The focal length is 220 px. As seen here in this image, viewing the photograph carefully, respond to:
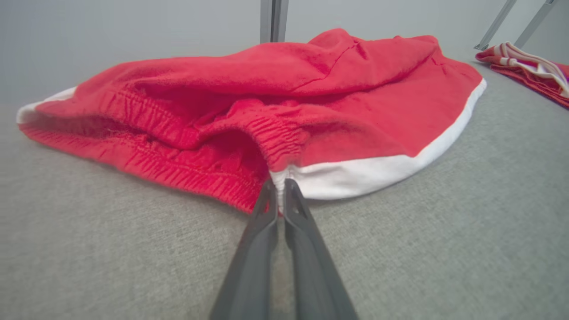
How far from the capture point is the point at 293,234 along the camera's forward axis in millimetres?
74

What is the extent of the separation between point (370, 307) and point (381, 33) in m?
0.76

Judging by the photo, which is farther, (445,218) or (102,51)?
(102,51)

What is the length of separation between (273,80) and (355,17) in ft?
1.93

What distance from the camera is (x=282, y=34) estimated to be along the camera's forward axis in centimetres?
53.8

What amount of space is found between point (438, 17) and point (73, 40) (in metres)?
0.96

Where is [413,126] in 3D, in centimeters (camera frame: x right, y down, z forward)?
(9.1, -2.0, 15.3)

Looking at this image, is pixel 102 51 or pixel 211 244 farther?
pixel 102 51

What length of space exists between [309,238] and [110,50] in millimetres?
510

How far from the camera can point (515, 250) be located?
4.33 inches

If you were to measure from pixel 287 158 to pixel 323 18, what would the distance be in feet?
1.89

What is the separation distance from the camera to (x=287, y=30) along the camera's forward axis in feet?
1.76

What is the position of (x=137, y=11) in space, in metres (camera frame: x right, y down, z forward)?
(-0.257, -0.252, 0.374)

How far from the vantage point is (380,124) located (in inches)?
5.82

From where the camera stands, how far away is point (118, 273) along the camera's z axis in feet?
0.29

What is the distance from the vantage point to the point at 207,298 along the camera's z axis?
84mm

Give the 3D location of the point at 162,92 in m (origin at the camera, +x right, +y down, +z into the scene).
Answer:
(-0.069, -0.036, 0.126)

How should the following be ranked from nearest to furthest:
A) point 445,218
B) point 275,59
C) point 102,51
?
point 445,218 < point 275,59 < point 102,51

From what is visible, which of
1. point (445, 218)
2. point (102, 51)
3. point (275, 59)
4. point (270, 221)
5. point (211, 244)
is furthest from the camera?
point (102, 51)

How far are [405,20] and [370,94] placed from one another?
67.2 cm

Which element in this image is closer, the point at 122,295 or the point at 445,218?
the point at 122,295

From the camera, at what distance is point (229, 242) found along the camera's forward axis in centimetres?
10.0

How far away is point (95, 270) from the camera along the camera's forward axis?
0.289 feet
